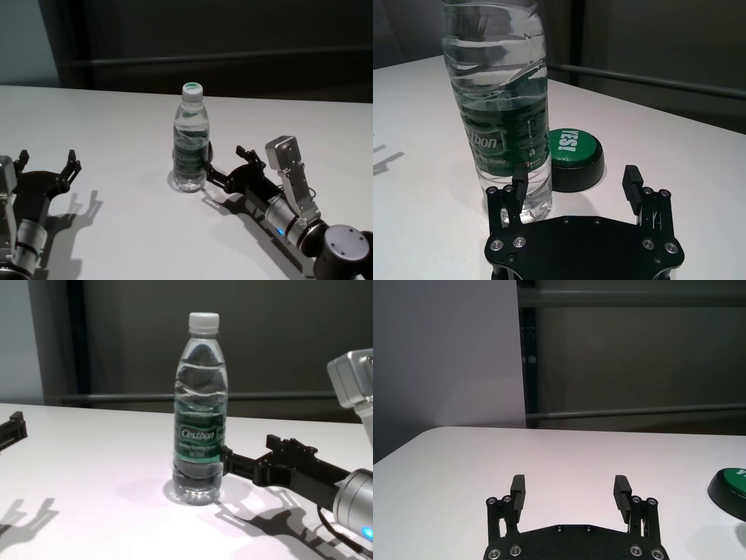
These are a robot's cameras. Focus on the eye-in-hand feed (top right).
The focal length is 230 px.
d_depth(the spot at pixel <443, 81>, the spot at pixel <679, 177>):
253 millimeters.
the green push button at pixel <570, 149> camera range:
249 millimeters.
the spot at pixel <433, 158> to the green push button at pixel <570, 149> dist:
173 millimeters.
